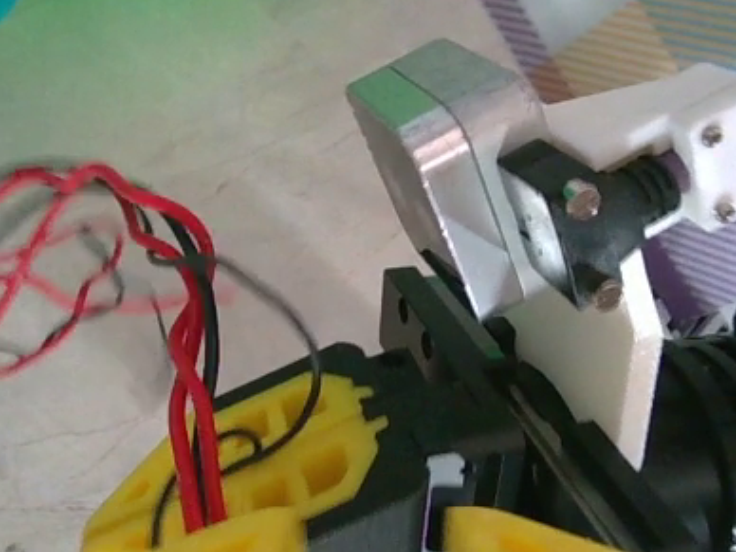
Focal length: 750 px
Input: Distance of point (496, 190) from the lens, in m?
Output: ~0.121 m
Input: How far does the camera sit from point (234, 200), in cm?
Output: ~38.8 cm
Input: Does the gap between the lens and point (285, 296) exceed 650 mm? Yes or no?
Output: no
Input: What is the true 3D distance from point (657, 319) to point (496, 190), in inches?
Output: ~1.5 in
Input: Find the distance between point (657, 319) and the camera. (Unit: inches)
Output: ~5.1 in
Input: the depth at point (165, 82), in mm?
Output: ~388 mm
